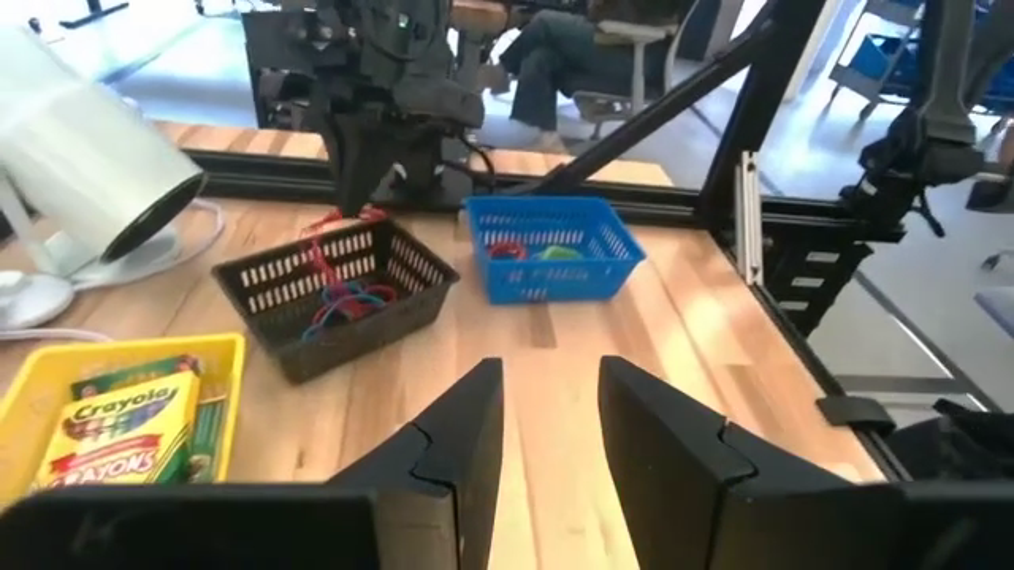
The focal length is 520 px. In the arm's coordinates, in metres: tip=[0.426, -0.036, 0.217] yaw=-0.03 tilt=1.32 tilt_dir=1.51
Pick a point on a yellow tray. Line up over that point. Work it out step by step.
Yellow tray: pixel (60, 364)
Going straight down, the gripper lands: below the image
Gap right in the image ≈ -0.259 m
Gap up in the image ≈ 0.143 m
Image right, in the arm's axes = (cos(yaw), sin(yaw)) = (cos(-0.03), sin(-0.03)) = (1.000, -0.030)
Image up, in the arm's axes = (-sin(yaw), cos(yaw)) = (0.030, 1.000)
Move = gap right × image right + gap up × image up = -0.259 × (1.000, -0.030) + 0.143 × (0.030, 1.000) = (-0.255, 0.151) m
New position = tip + move = (0.426, -0.036) + (-0.255, 0.151) = (0.171, 0.115) m
Distance to move = √((-0.255)² + 0.151²) = 0.296 m
Lined up before the move (within 0.02 m)? 0.296 ≥ 0.02, so no
